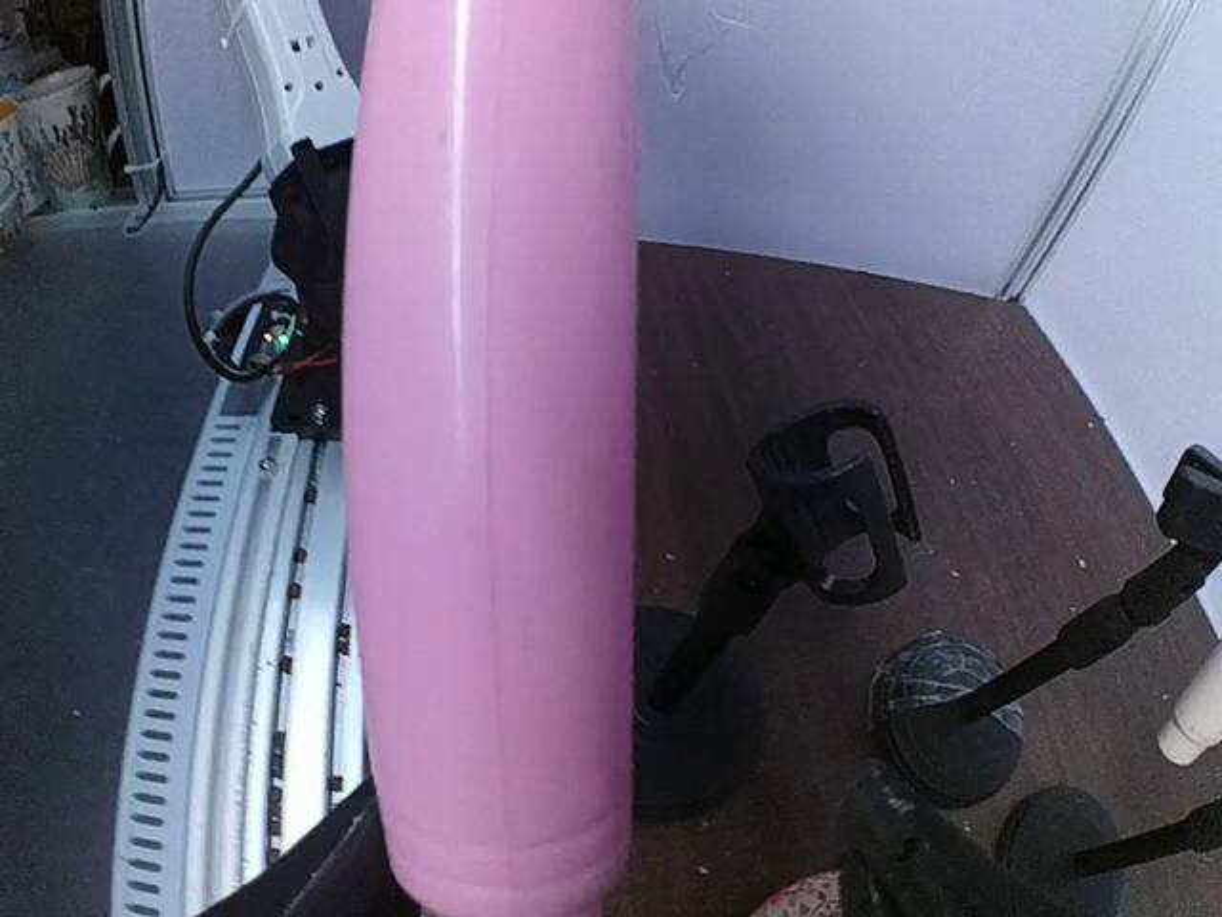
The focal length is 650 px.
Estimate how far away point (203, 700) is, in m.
0.26
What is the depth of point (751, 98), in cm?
53.9
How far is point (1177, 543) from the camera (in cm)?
18.9
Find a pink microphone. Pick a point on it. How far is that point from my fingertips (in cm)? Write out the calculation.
Where the fingertips would meet: pixel (631, 800), depth ~ 9.2 cm
Pink microphone: pixel (489, 306), depth ~ 5.6 cm
Ahead = object depth - fingertip depth = 5.6 - 9.2 = -3.6 cm
Right of the fingertips ~ -1.3 cm
Down from the fingertips ~ -6.8 cm
Straight-line distance = sqrt(ahead**2 + right**2 + down**2) = sqrt((-3.6)**2 + (-1.3)**2 + (-6.8)**2) = 7.8 cm
